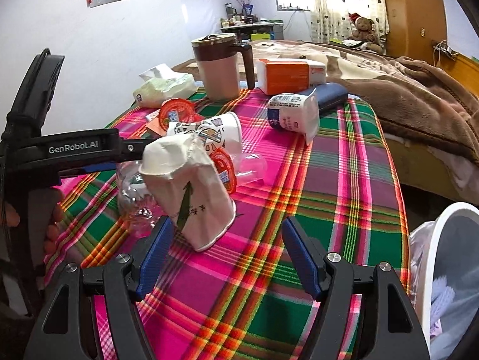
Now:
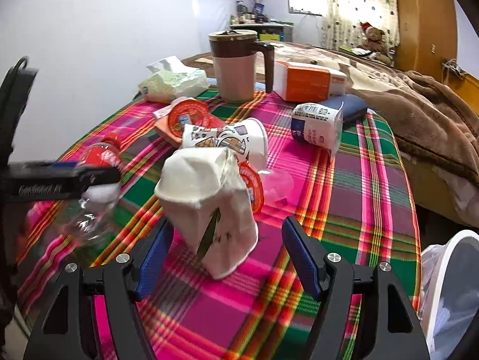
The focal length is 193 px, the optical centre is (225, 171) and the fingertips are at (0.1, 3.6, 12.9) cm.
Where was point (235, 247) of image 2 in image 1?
[211, 220]
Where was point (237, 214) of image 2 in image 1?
[206, 186]
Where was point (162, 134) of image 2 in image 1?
[154, 134]
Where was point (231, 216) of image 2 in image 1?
[201, 189]
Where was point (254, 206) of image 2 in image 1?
[230, 185]
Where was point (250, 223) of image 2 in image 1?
[222, 197]
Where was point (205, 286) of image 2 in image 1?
[189, 258]
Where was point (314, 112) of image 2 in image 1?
[287, 100]
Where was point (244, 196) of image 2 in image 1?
[210, 170]
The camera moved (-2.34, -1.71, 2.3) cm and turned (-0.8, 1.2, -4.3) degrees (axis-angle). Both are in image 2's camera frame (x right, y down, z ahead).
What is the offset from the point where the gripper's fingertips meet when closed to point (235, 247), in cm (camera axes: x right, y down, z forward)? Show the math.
In image 1: (211, 220)
Lens distortion: small
With the camera's turn undone = (211, 220) rotated by (0.8, -1.2, 4.3) degrees = (203, 216)
Parallax in x = 203 − 235 = -32 px
Pixels from centre = 203 − 225 = -22 px
Depth = (focal length × move right − pixels from centre × move ahead) / parallax = (193 × (-2.34) − (-22) × 2.3) / (-32) = (-451.62 − (-50.6)) / (-32) = -401.02 / (-32) = 12.5 cm
Right of the camera ≈ 0.7 cm
Down from the camera ≈ 5.2 cm
From the fingertips = (right, down, depth) − fingertips = (0.7, 5.2, 12.5) − (0.1, 3.6, 12.9) = (0.6, 1.6, -0.4) cm
Would the fingertips close on that exact spot? maybe
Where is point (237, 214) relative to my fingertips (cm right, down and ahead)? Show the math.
In image 1: (206, 186)
Lens distortion: small
With the camera's turn undone = (206, 186) rotated by (0.8, -1.2, 4.3) degrees = (201, 182)
Parallax in x = 201 − 237 = -36 px
Pixels from centre = 201 − 225 = -24 px
Depth = (focal length × move right − pixels from centre × move ahead) / parallax = (193 × (-2.34) − (-24) × 2.3) / (-36) = (-451.62 − (-55.2)) / (-36) = -396.42 / (-36) = 11.0 cm
Right of the camera = (x − centre x) × depth / focal length = (237 − 225) × 11.0 / 193 = 0.7 cm
Down from the camera = (y − centre y) × depth / focal length = (214 − 171) × 11.0 / 193 = 2.5 cm
From the fingertips = (right, down, depth) − fingertips = (0.7, 2.5, 11.0) − (0.1, 3.6, 12.9) = (0.6, -1.1, -1.9) cm
Would the fingertips close on that exact spot? maybe
